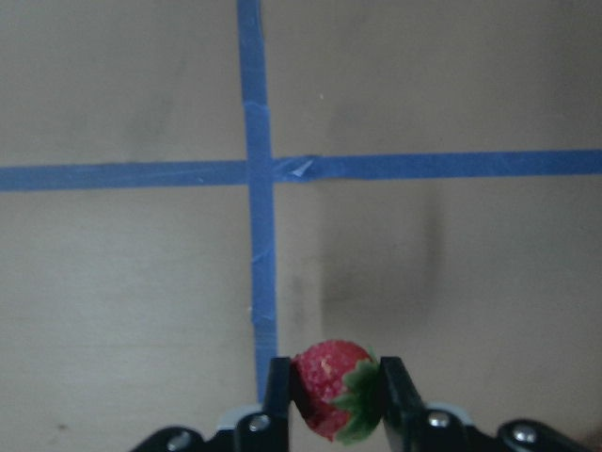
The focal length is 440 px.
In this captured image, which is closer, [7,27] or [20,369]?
[7,27]

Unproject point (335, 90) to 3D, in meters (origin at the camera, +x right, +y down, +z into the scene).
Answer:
(0.013, -0.054, 0.173)

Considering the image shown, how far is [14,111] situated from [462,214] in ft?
0.610

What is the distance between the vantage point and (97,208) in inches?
7.09

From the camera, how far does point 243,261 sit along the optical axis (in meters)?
0.183

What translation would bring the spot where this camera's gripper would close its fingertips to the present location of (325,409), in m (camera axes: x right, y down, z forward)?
(-0.005, 0.001, -0.019)

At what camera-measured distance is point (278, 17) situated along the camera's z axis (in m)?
0.169

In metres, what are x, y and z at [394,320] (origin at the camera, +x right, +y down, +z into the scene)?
(0.039, 0.040, 0.186)

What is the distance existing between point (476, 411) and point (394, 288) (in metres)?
0.067

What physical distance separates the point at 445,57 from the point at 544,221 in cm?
7.8

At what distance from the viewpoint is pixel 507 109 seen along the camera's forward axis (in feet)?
0.569

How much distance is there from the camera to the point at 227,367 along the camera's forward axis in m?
0.190

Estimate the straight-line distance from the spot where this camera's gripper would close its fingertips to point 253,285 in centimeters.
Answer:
5.2

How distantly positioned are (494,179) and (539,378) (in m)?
0.089

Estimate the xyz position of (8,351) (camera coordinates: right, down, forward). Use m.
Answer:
(-0.128, 0.054, 0.189)

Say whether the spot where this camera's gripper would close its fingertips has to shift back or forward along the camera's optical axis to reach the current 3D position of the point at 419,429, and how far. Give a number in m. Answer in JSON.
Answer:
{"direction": "back", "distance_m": 0.048}

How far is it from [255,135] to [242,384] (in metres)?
0.107

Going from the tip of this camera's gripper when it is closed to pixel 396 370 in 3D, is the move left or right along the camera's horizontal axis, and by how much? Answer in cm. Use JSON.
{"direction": "right", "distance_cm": 1.9}

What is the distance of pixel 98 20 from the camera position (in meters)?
0.170

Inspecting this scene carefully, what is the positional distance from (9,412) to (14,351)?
2.9 cm

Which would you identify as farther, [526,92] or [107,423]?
[107,423]

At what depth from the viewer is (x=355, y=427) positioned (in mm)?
142

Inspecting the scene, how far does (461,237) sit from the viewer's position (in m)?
0.181

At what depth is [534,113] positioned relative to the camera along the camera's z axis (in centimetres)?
17.4
